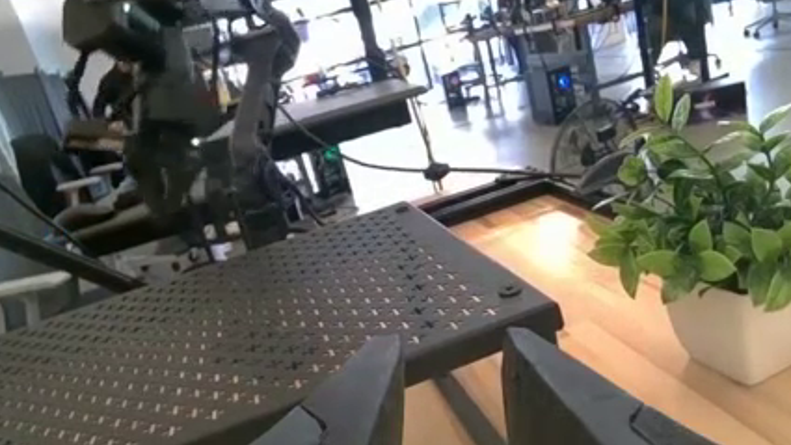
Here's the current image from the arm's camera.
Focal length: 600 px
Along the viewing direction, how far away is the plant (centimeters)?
32.6
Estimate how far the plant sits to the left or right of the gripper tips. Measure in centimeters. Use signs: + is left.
-17.1
